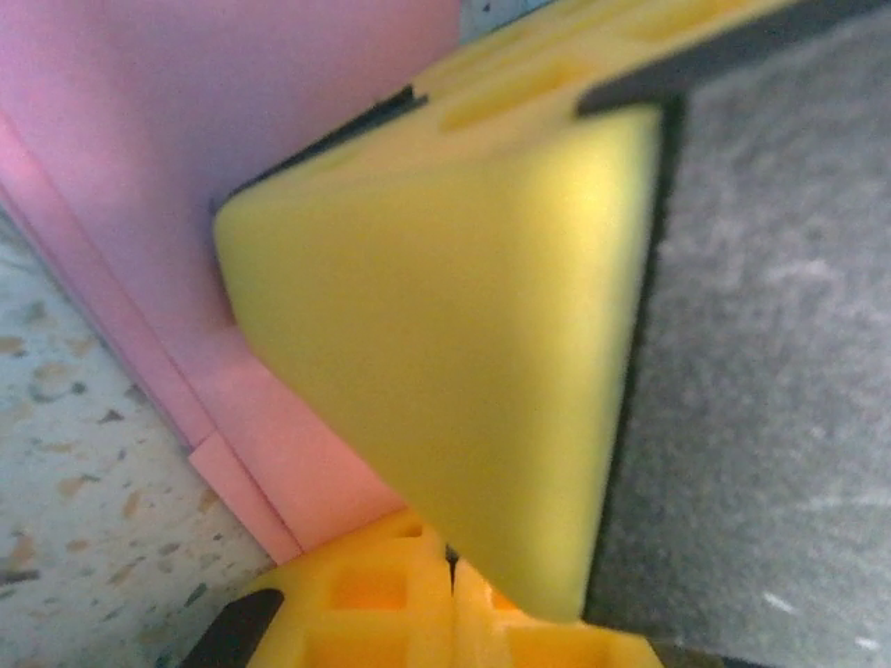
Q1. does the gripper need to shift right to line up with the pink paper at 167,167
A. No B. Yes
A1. A. No

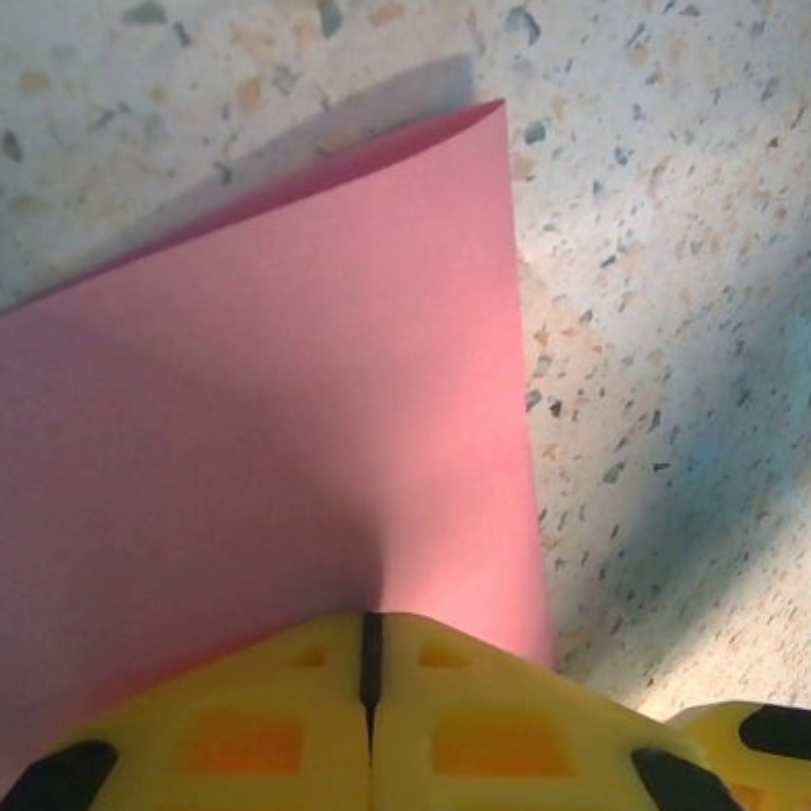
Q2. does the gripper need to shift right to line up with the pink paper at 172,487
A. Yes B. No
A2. B. No

